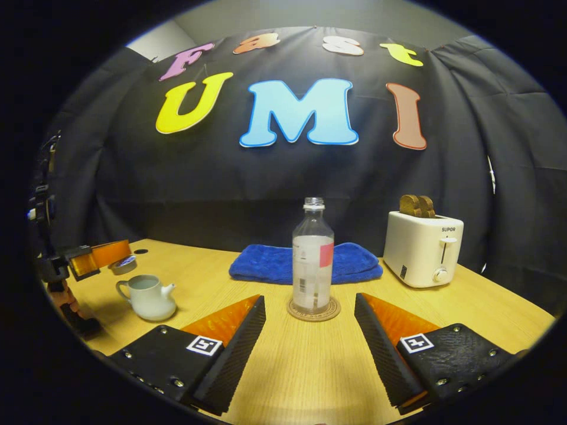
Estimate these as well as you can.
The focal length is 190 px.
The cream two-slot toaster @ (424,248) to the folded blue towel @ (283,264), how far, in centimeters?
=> Looks like 31.4 centimeters.
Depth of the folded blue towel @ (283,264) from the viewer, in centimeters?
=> Around 43.1 centimeters.
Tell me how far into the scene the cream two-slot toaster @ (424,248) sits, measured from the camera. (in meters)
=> Around 0.272 meters.
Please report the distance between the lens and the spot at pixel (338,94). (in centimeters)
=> That's 49.6 centimeters.
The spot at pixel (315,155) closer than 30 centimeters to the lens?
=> No
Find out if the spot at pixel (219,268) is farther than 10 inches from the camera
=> Yes
